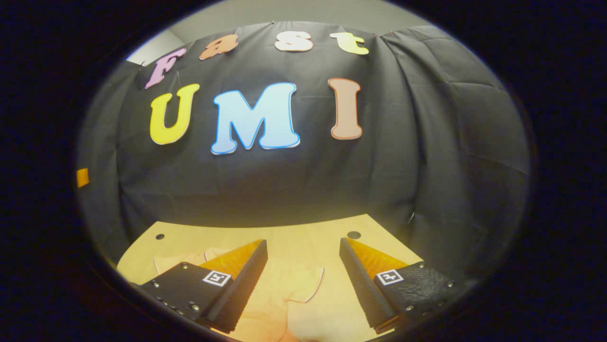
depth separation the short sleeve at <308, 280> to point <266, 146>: 0.247 m
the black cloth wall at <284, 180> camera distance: 0.612 m
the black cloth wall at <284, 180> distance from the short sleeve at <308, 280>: 0.428 m
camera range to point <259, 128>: 0.555 m
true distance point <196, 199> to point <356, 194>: 0.750 m
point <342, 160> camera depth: 0.629 m
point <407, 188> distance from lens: 0.610 m
